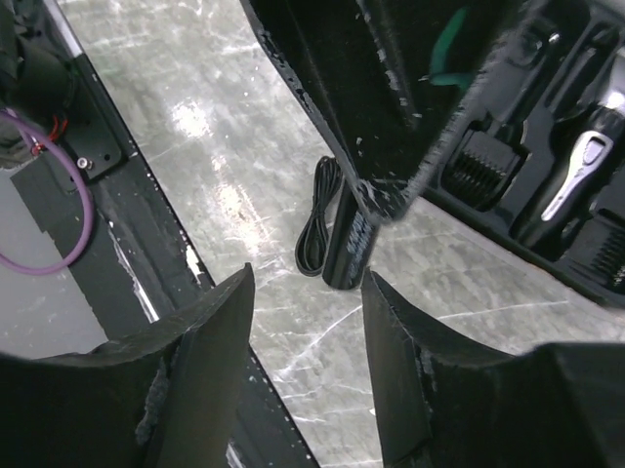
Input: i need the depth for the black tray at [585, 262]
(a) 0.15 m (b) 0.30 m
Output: (b)
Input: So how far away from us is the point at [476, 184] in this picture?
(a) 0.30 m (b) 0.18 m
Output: (a)
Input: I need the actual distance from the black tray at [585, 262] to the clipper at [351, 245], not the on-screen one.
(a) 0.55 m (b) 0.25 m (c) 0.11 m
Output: (b)
